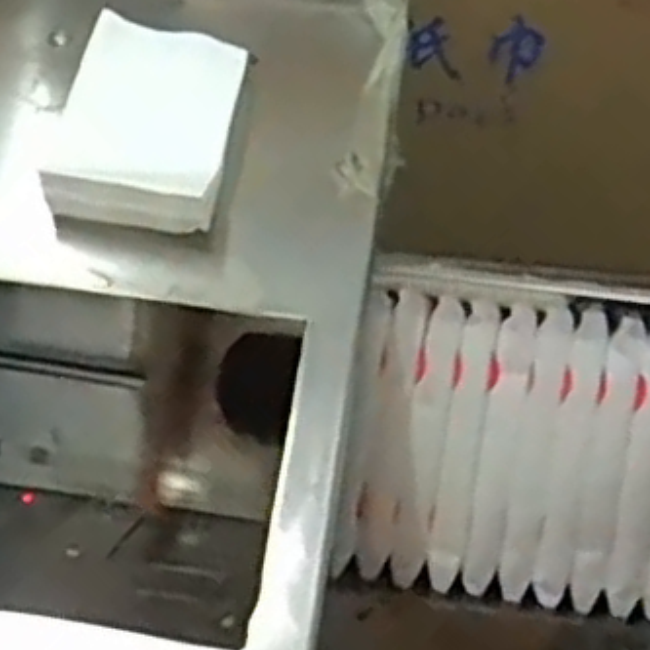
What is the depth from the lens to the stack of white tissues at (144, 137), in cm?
48.1
